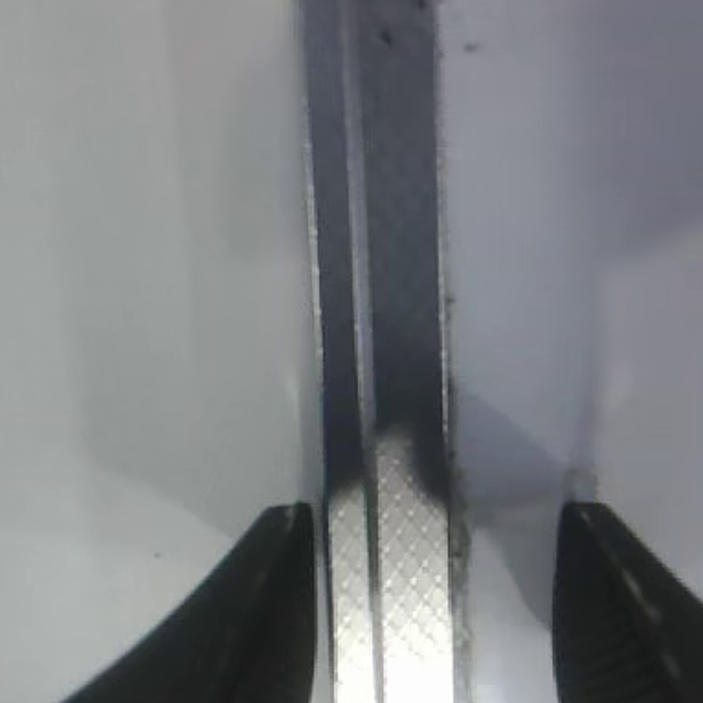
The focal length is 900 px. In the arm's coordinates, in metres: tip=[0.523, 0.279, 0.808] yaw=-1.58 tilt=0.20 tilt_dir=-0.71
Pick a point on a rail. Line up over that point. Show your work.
Rail: pixel (390, 656)
Where the gripper would land: (435, 569)
Offset right in the picture ≈ -0.007 m
Offset up in the picture ≈ -0.011 m
Picture right, in the arm's axes = (cos(yaw), sin(yaw)) = (cos(-1.58), sin(-1.58)) = (-0.009, -1.000)
Picture up, in the arm's axes = (-sin(yaw), cos(yaw)) = (1.000, -0.009)
Move = offset right · picture right + offset up · picture up = -0.007 · (-0.009, -1.000) + (-0.011) · (1.000, -0.009) = (-0.011, 0.007) m
New position = tip + move = (0.523, 0.279) + (-0.011, 0.007) = (0.512, 0.286) m
Distance to move = √((-0.011)² + 0.007²) = 0.013 m
Lined up already (within 0.02 m)? 0.013 < 0.02, so yes
